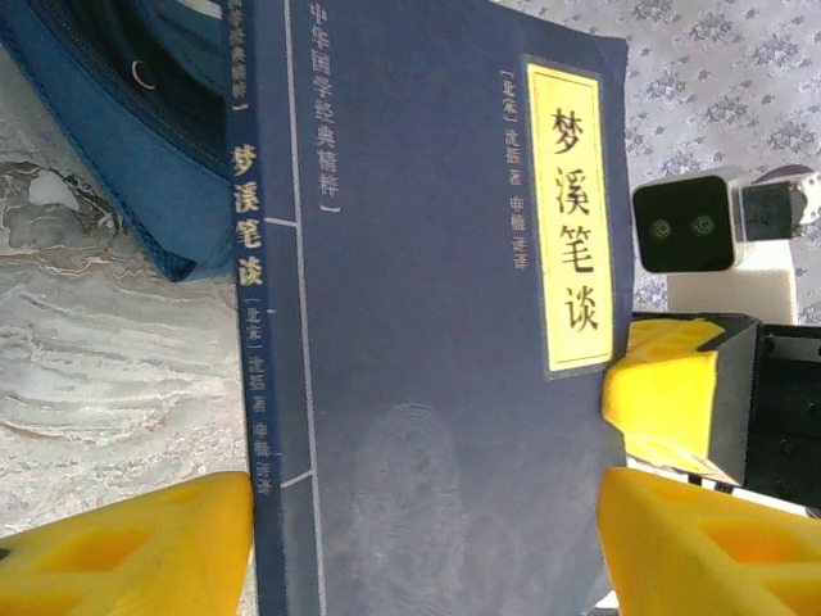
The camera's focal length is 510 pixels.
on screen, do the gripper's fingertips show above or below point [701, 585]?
Above.

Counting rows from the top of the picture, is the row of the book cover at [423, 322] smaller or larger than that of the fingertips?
Smaller.

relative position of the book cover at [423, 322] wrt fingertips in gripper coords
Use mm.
Left 0mm; up 17mm; forward 37mm.

